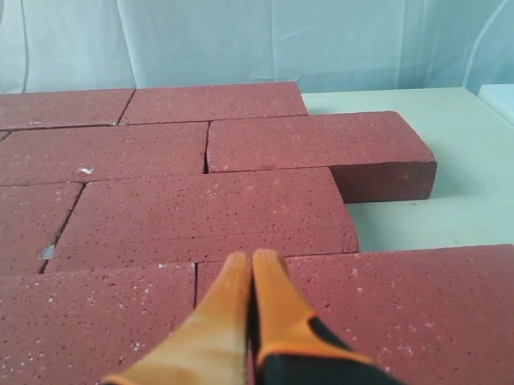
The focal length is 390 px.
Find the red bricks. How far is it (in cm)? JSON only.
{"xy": [201, 212], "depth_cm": 33.9}
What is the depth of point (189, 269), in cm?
28.3
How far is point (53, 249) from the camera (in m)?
0.31
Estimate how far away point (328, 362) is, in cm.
6.5
